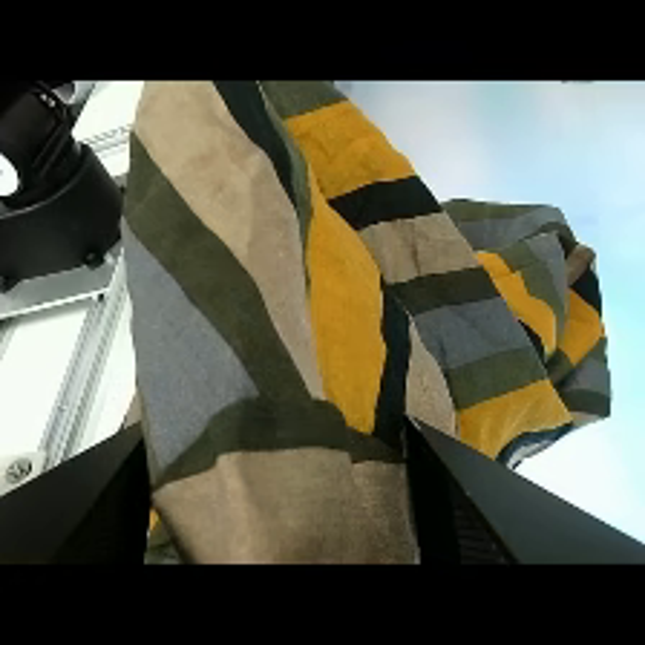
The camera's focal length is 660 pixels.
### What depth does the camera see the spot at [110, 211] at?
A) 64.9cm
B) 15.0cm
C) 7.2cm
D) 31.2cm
A) 64.9cm

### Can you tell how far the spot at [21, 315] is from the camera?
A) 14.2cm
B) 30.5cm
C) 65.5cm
C) 65.5cm

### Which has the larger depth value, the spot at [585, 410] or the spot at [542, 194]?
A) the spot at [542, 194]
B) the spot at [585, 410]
A) the spot at [542, 194]

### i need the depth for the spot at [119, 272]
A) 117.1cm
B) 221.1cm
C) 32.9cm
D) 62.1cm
D) 62.1cm

